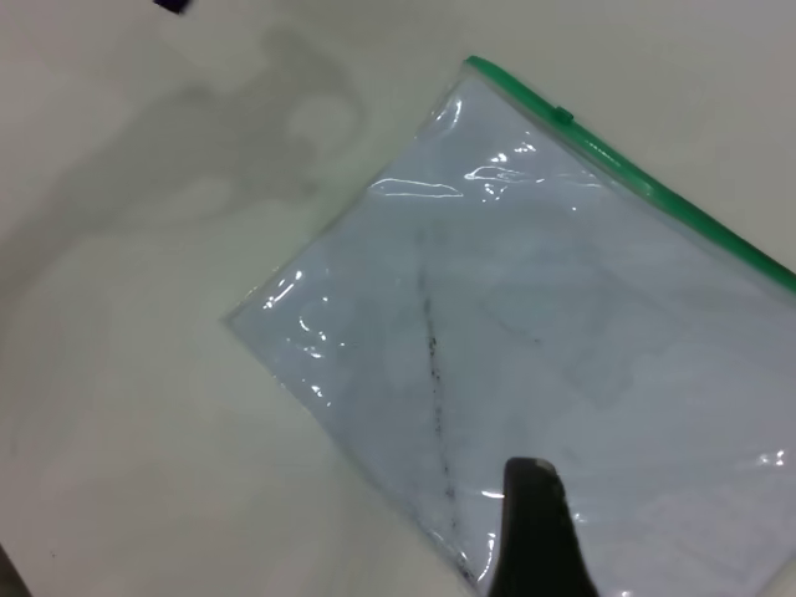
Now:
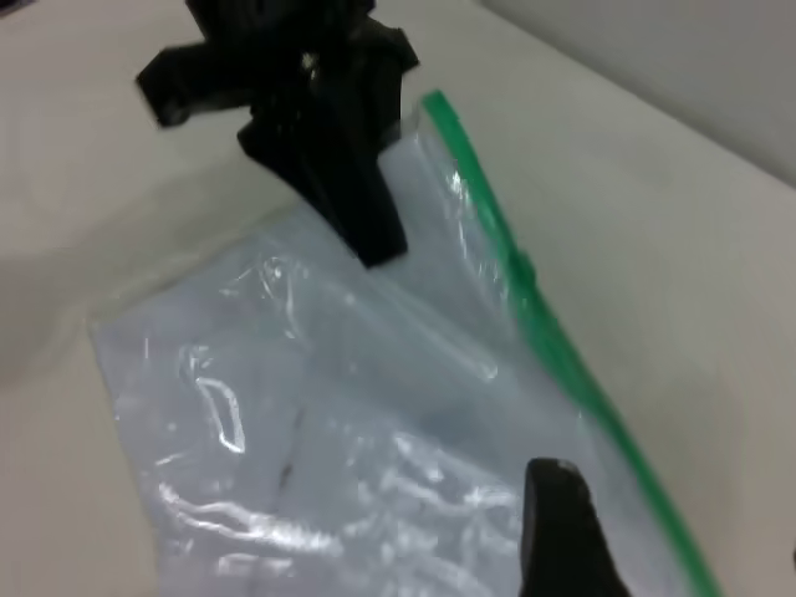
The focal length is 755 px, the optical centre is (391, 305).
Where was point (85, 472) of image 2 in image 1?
[180, 387]
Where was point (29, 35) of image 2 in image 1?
out of view
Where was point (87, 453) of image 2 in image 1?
[178, 371]
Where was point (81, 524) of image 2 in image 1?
[186, 433]
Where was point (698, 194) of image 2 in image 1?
[728, 25]
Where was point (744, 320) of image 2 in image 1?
[788, 145]
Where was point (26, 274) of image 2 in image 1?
[86, 217]
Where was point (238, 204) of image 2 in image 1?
[269, 117]
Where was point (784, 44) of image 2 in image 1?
out of view
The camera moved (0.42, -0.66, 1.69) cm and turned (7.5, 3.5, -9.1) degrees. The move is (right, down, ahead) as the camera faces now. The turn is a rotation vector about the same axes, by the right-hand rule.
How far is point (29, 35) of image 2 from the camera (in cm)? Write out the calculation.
In image 1: out of view, so can't triangulate
Estimated depth ≈ 65.8 cm
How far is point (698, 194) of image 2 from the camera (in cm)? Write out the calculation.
In image 1: (728, 25)
Lens distortion: small
With the camera's turn undone = (728, 25) rotated by (-7.5, -3.5, 9.1) degrees = (694, 187)
Shift in y = 187 − 194 = -7 px, too small to triangulate
Estimated depth ≈ 47.5 cm
